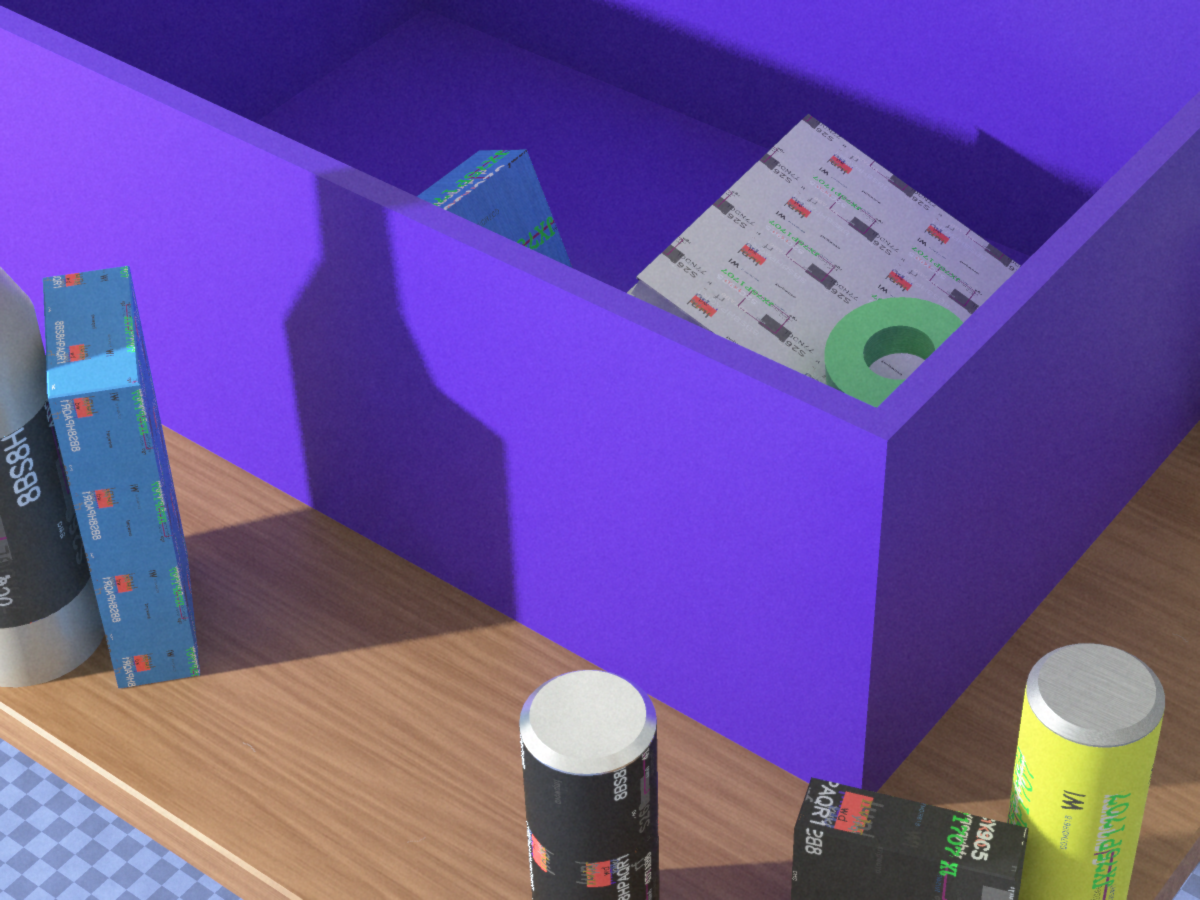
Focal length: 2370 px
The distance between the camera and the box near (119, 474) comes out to 102.1 centimetres.
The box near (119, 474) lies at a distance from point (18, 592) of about 9.2 centimetres.
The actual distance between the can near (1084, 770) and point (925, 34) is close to 51.3 centimetres.
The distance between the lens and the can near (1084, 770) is 90.9 centimetres.
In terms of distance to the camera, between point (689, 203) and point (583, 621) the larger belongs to point (689, 203).
